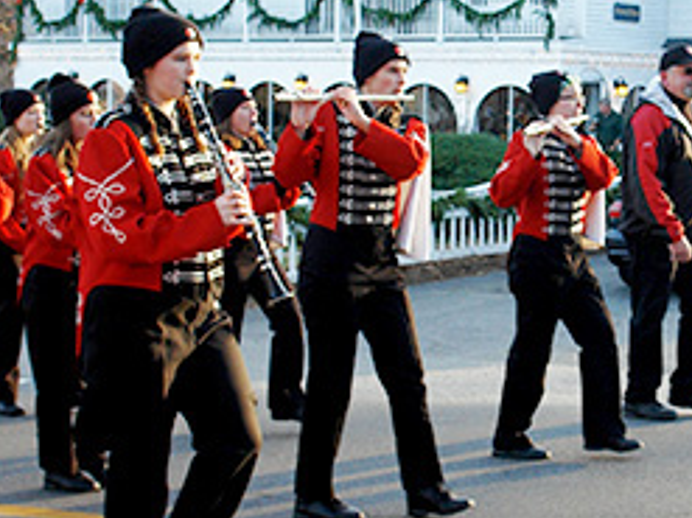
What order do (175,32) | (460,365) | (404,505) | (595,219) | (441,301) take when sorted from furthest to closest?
(441,301) > (460,365) > (595,219) > (404,505) > (175,32)

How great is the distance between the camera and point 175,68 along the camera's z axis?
569cm

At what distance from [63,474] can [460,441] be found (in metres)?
2.40

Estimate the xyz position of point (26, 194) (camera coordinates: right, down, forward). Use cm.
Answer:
(-168, -34, 864)

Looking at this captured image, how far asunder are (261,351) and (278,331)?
3.25 meters

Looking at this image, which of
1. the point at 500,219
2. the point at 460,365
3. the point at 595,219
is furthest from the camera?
the point at 500,219

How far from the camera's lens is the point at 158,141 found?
5697mm

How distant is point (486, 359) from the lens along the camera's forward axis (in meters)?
13.3

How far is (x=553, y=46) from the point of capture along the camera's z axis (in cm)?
3142

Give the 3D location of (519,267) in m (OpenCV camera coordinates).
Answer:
(0.96, 0.05, 8.98)

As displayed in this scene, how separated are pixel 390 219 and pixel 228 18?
3013 cm

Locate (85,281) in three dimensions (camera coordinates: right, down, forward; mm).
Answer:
(-931, 80, 5876)

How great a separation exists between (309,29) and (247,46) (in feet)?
5.09

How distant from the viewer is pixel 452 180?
27275 millimetres

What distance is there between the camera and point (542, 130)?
28.9 feet

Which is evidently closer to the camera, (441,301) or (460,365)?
(460,365)

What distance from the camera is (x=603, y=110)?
26252mm

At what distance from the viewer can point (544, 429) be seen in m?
9.85

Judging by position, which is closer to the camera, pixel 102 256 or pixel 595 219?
pixel 102 256

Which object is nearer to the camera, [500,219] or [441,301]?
[441,301]

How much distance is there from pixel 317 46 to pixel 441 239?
650 inches

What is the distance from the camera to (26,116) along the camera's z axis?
9.59m

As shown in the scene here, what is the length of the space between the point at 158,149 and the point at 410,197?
219 cm
